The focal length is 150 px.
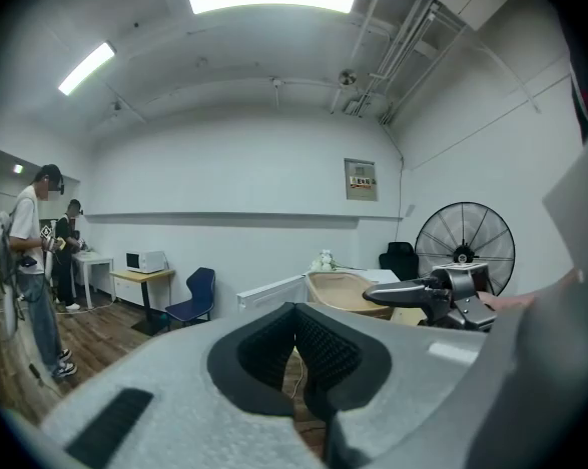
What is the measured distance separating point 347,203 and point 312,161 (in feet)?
2.222

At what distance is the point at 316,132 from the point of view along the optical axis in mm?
1770

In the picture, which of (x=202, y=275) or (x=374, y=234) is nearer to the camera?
(x=202, y=275)

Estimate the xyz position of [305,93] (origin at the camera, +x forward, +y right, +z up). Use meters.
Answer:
(1.569, 0.153, 1.889)

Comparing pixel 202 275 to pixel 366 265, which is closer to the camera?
pixel 202 275

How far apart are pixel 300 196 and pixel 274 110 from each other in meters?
1.330

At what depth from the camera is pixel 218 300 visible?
5.708ft

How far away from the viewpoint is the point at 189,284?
5.335 ft

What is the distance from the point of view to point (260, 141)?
5.628 ft

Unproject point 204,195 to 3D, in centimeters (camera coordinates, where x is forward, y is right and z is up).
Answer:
(165.0, -108.5, 47.4)

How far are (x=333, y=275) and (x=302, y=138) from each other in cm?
198.6

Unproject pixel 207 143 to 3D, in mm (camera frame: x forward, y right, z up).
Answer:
(1663, -1147, 1214)

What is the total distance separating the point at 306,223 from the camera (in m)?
1.843

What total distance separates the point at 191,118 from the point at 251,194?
5.344 ft

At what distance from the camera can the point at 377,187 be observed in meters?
1.808

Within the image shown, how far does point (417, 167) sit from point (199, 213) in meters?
2.860

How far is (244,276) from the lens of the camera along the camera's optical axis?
176.6 centimetres

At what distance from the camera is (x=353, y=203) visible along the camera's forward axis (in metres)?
1.772

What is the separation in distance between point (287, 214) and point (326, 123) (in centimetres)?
139.7

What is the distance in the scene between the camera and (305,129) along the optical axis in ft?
5.775
